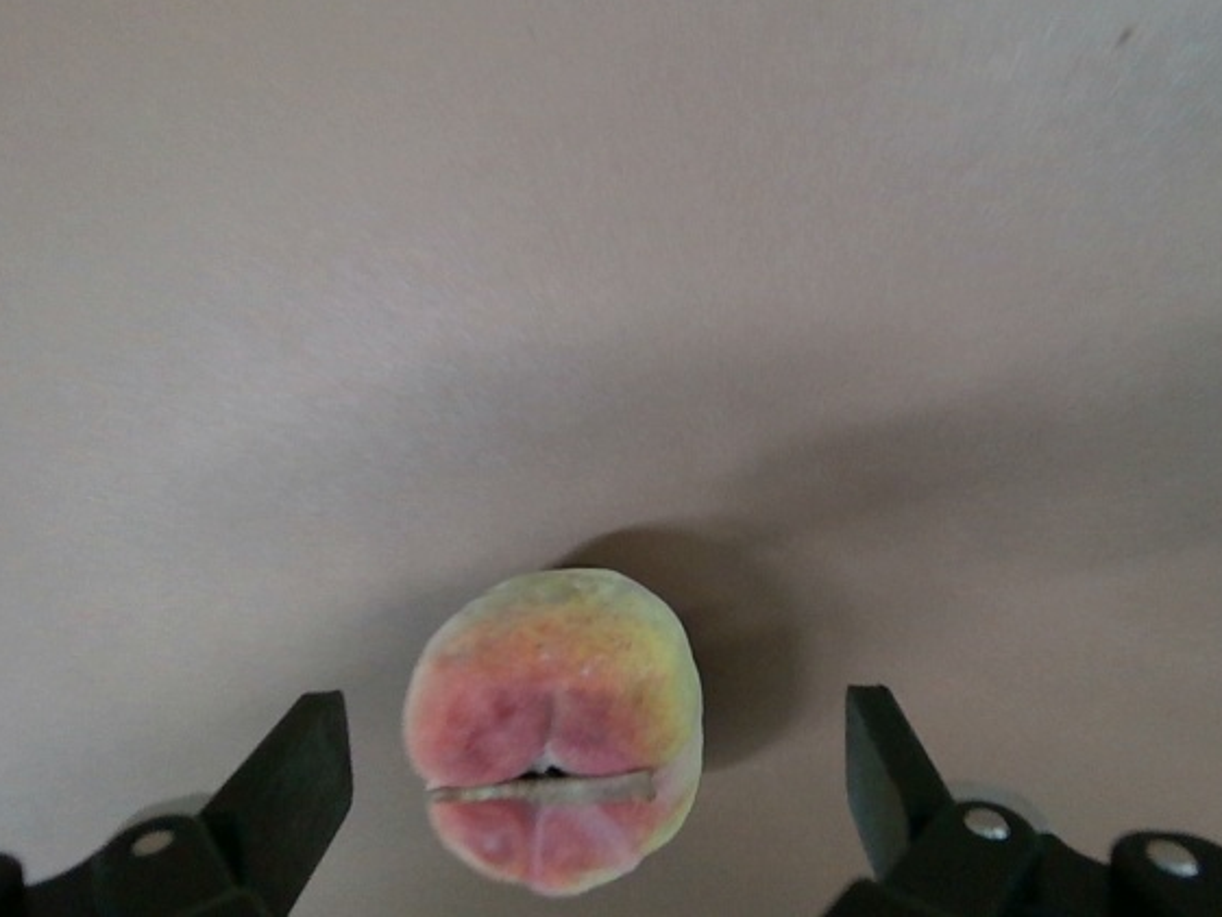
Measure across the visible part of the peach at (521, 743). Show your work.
Real size ~ 7.0 cm
Edge pixels: (422, 777), (701, 684)
Size in the image = sqrt((701 - 422)**2 + (777 - 684)**2) = 294 px
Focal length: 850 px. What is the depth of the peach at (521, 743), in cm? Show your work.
Depth = focal length * real size / size in the image = 850 * 7.0 / 294 = 20.2 cm
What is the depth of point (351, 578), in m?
0.26
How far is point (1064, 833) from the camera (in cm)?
22.8
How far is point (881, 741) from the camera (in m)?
0.13
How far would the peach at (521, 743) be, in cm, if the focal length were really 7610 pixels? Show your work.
Depth = focal length * real size / size in the image = 7610 * 7.0 / 294 = 181.2 cm
